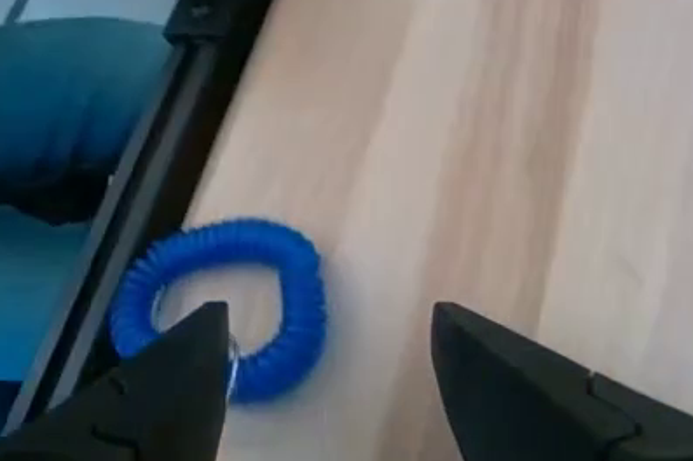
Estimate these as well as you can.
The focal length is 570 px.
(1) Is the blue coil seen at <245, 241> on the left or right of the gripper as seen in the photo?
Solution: left
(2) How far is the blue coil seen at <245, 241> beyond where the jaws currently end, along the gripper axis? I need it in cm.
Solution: 3.4cm
